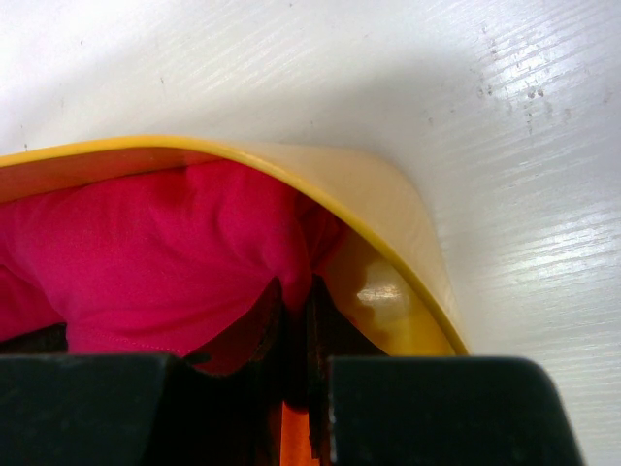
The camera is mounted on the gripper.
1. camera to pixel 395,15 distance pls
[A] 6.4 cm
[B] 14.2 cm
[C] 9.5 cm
[B] 14.2 cm
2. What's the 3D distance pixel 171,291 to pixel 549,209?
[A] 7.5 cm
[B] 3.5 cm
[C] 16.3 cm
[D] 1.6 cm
[C] 16.3 cm
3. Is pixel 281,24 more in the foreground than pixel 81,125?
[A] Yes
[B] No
[A] Yes
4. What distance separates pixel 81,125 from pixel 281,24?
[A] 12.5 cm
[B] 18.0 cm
[A] 12.5 cm
